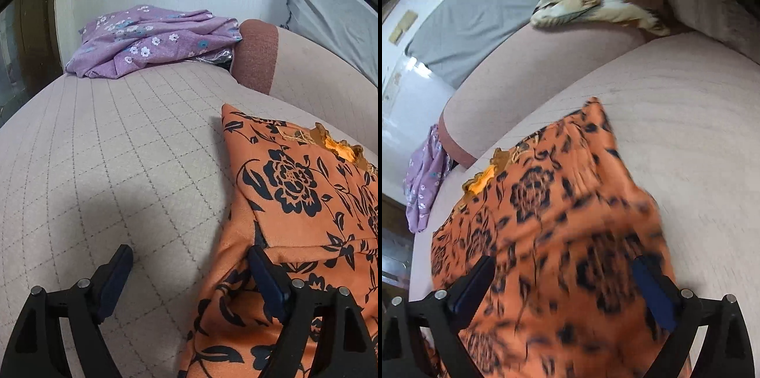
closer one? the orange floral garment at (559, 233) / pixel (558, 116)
the orange floral garment at (559, 233)
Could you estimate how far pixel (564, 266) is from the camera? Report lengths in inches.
5.7 inches
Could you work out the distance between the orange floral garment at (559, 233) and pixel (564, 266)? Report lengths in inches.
1.2 inches
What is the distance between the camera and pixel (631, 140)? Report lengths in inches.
7.0 inches
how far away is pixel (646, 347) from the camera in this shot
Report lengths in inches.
3.1 inches
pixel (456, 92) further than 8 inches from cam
yes
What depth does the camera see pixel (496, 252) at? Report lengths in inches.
7.6 inches
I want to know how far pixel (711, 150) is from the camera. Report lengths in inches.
4.9 inches
